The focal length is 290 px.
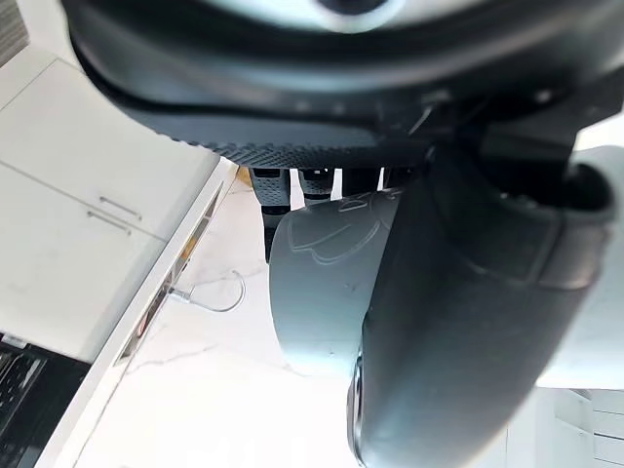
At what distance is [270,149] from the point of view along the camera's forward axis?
0.070m

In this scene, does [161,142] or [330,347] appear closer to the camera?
[330,347]

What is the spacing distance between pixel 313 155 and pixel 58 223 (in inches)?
47.23

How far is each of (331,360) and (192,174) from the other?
122.2 centimetres

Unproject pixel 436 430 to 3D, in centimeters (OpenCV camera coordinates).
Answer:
(2.4, 4.0, 6.4)

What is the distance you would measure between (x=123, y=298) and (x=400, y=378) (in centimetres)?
113.8

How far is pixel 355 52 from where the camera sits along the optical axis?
44mm

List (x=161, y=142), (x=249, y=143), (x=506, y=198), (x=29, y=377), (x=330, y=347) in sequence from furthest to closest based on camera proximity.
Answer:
(x=161, y=142)
(x=29, y=377)
(x=330, y=347)
(x=249, y=143)
(x=506, y=198)

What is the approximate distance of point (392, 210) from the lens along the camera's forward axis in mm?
87

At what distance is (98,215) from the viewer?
97.7 centimetres

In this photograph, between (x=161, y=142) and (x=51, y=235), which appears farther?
(x=161, y=142)

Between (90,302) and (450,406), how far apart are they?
1162 mm

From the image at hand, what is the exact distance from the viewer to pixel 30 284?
0.862 metres

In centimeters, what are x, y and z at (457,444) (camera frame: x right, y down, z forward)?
(3.0, 4.4, 6.6)

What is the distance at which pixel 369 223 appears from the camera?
8.8 centimetres

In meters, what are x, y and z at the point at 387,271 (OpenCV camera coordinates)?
(0.014, 0.005, 0.065)

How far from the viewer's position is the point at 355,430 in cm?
8.2

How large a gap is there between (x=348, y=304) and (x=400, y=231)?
0.032 meters

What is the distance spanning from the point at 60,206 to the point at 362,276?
122.1 centimetres

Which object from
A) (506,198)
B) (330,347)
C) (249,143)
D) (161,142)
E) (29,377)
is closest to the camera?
(506,198)

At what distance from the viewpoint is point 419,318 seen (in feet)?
0.179

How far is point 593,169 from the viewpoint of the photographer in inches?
1.95
